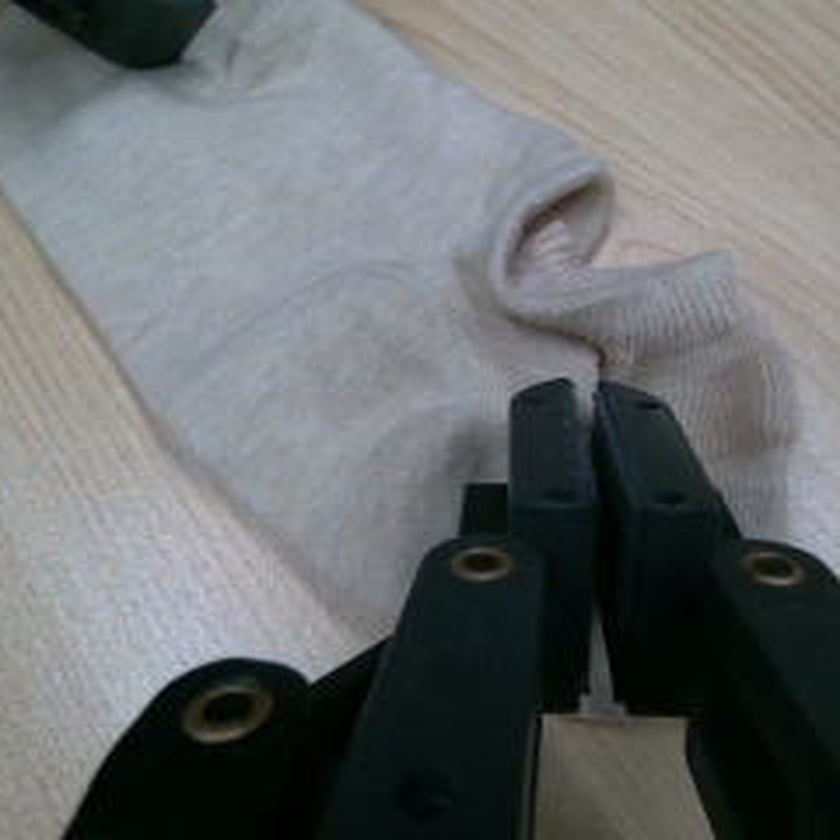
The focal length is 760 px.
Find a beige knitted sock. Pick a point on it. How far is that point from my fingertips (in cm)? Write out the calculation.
Where the fingertips would meet: pixel (580, 463), depth ≈ 11.2 cm
Beige knitted sock: pixel (316, 229), depth ≈ 13.3 cm
Forward = object depth − fingertip depth = 13.3 − 11.2 = 2.1 cm
Right of the fingertips ≈ -4.4 cm
Down from the fingertips ≈ -4.0 cm
Total distance = √(forward² + right² + down²) = √(2.1² + (-4.4)² + (-4.0)²) = 6.3 cm
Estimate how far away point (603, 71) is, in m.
0.152
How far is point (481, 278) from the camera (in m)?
0.112
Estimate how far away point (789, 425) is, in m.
0.110
